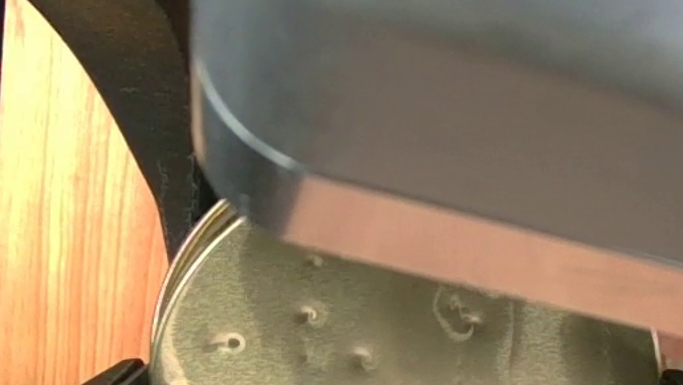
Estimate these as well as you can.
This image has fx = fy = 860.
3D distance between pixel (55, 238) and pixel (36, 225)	0.005 m
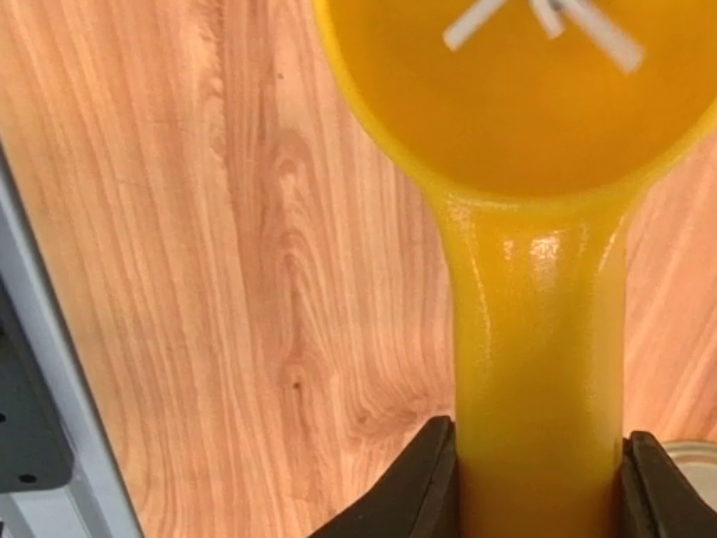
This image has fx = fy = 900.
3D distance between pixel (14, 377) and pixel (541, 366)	0.265 m
